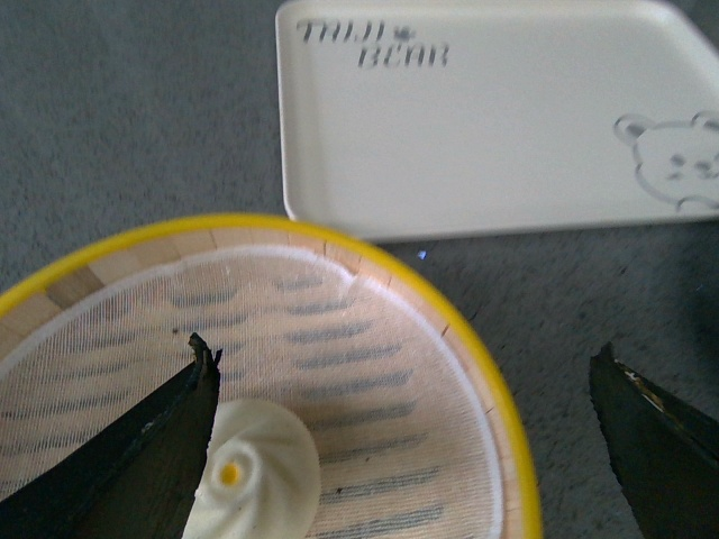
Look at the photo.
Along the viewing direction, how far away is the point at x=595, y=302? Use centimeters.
That's 26.8 centimeters.
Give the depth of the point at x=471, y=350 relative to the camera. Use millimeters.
Approximately 173 millimeters.
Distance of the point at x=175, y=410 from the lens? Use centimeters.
That's 7.9 centimeters.
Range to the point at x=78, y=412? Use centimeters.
Roughly 18.4 centimeters.
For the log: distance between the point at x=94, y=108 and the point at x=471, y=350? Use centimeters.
I get 32.3 centimeters.
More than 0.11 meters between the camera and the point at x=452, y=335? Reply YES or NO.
YES
